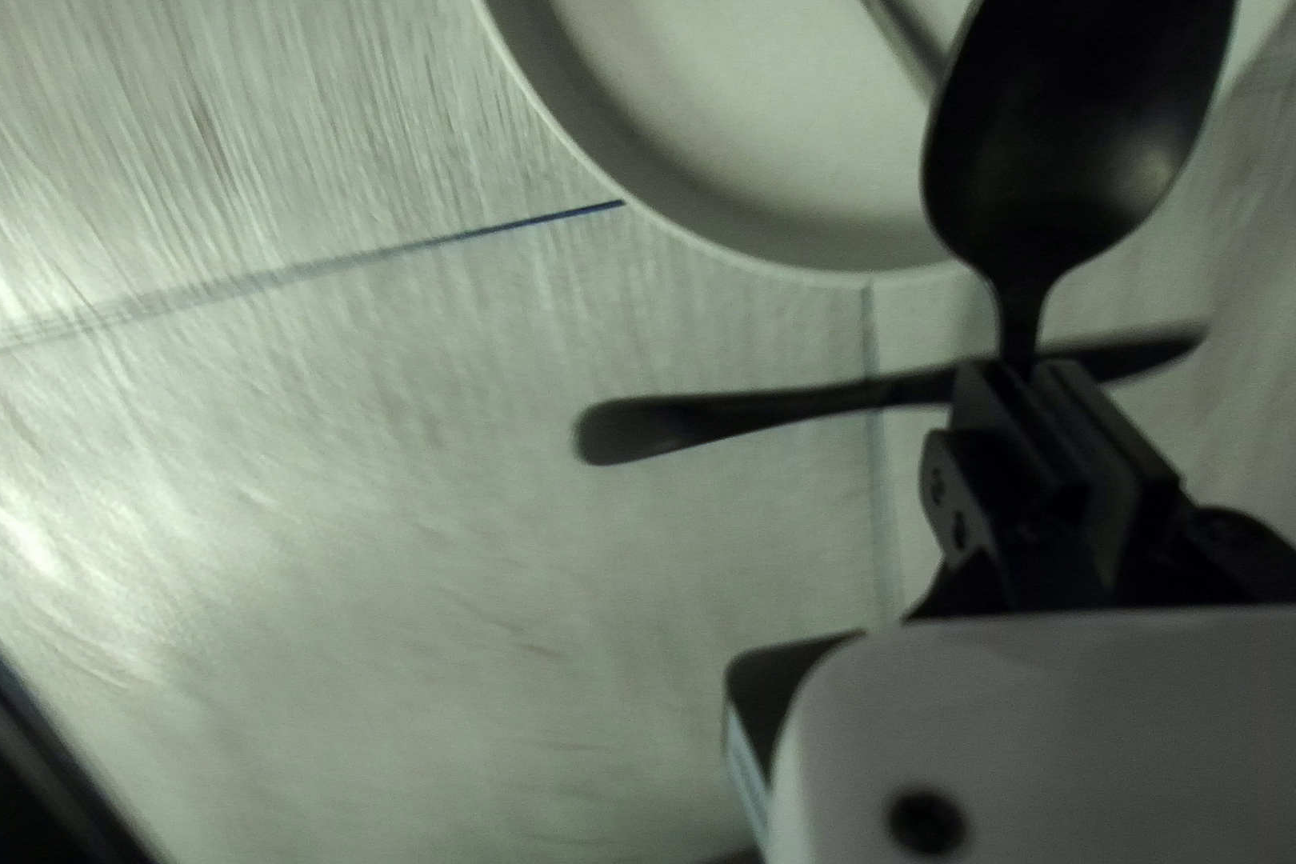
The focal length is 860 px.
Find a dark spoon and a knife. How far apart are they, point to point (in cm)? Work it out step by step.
Dark spoon: at (1064, 134), depth ≈ 12.9 cm
Knife: at (754, 413), depth ≈ 30.1 cm
Gap across the image ≈ 4.9 cm
Depth gap = 30.1 − 12.9 = 17.2 cm
Total distance = √(gap across the image² + depth gap²) = √(4.9² + 17.2²) = 17.9 cm
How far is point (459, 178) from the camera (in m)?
0.24
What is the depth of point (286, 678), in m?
0.31
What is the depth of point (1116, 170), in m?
0.13
